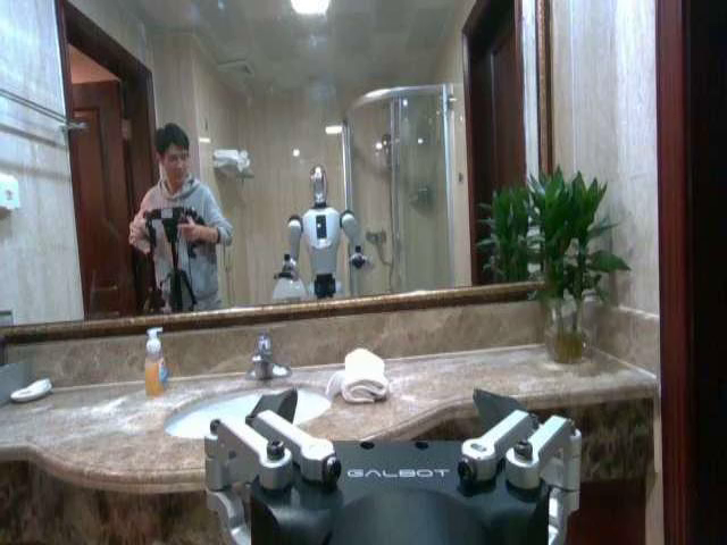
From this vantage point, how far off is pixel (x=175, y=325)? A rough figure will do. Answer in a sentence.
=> Its depth is about 1.2 metres.
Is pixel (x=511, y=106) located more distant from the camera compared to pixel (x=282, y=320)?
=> yes
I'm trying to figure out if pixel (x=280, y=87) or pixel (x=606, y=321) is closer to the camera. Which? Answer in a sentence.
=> The nearer one is pixel (x=606, y=321).
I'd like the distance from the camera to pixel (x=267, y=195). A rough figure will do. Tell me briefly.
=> Roughly 3.4 metres from the viewpoint.
